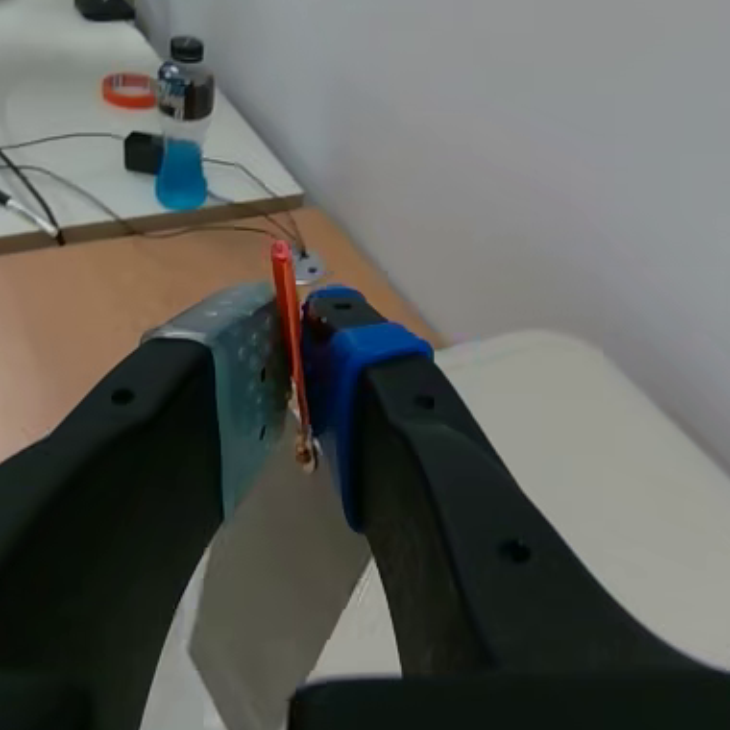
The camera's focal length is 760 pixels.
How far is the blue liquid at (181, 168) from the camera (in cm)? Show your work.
Real size: about 9.2 cm
Edges: (181, 141), (181, 210)
Apparent size = 210 - 141 = 69 px
Distance from the camera = focal length * real size / apparent size = 760 * 9.2 / 69 = 101.3 cm
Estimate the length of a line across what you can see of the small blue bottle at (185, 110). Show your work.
Real size: about 22.9 cm
Edges: (184, 210), (187, 37)
Apparent size = sqrt((187 - 184)^2 + (210 - 37)^2) = 173 px
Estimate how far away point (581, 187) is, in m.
0.683
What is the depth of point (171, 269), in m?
0.932
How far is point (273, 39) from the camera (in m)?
1.112
